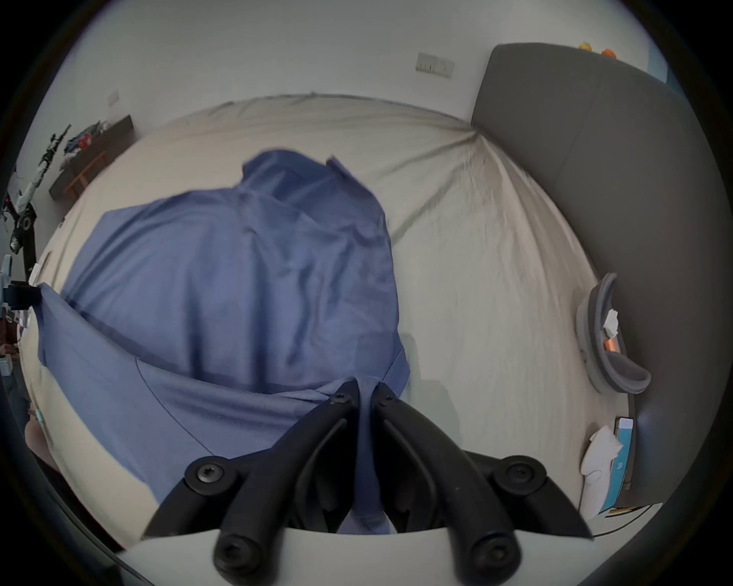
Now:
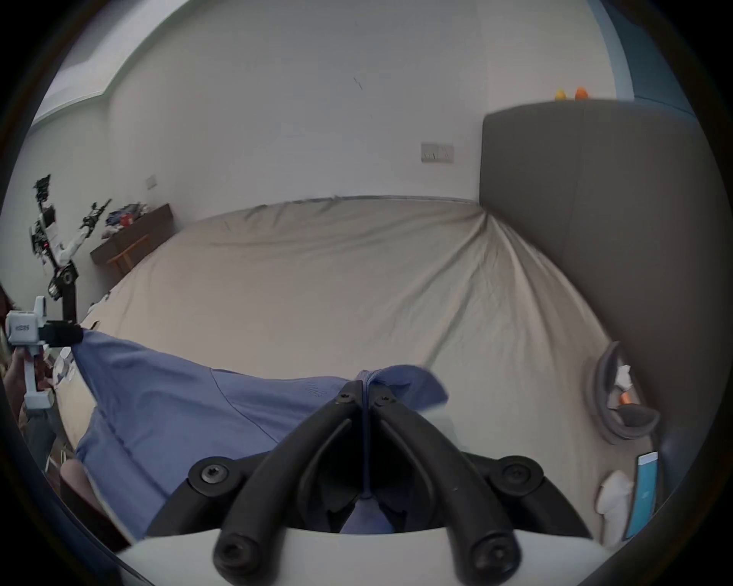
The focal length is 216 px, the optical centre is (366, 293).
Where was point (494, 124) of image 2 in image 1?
[504, 54]
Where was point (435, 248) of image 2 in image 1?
[416, 141]
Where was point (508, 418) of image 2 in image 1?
[493, 322]
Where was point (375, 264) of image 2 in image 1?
[344, 143]
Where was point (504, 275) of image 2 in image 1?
[490, 180]
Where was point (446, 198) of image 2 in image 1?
[435, 111]
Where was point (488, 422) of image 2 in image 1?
[469, 322]
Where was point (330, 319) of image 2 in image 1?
hidden
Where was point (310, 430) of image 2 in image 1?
on the gripper
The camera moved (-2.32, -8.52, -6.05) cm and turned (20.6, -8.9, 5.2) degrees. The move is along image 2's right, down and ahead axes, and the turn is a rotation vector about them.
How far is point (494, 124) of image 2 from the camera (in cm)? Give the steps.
Match in image 1: (504, 54)
Lens distortion: too large to triangulate
Depth by eye ≈ 66.3 cm
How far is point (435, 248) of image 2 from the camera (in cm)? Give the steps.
Match in image 1: (416, 141)
Lens distortion: too large to triangulate
Depth by eye ≈ 58.6 cm
